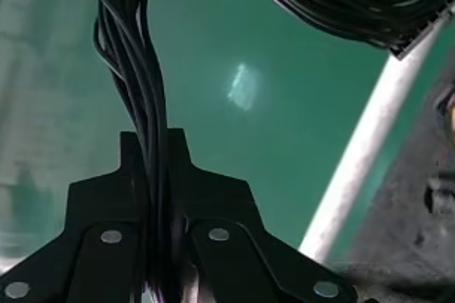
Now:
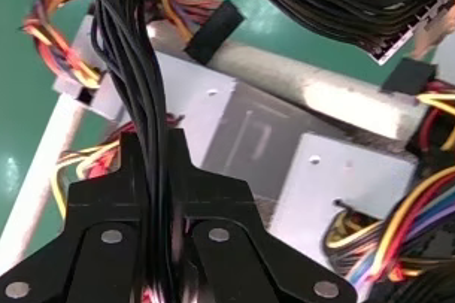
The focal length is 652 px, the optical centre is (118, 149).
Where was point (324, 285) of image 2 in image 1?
on the gripper
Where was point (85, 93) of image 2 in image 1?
out of view
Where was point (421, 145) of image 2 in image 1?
out of view
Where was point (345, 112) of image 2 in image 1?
out of view
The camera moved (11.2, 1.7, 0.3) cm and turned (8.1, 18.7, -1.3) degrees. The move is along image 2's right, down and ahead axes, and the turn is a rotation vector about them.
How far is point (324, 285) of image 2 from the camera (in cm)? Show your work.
Same point in image 1: it moves with the camera, so can't triangulate
Estimated depth ≈ 11.3 cm
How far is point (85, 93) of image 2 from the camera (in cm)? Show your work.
Same point in image 1: out of view, so can't triangulate
Estimated depth ≈ 46.2 cm
